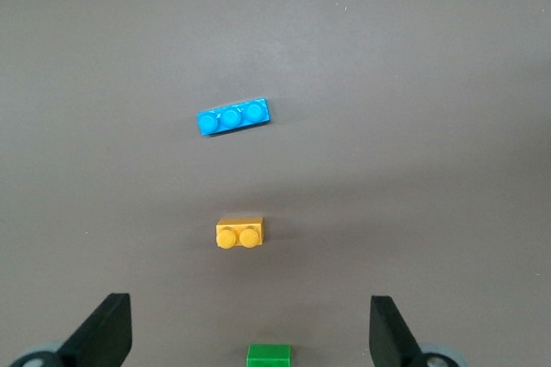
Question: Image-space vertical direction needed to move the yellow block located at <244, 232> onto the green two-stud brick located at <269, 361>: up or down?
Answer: down

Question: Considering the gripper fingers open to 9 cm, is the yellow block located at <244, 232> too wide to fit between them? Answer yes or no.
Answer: no

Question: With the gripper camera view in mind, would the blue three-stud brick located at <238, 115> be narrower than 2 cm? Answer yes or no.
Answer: no

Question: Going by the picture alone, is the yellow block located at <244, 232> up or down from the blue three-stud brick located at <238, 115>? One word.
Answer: down

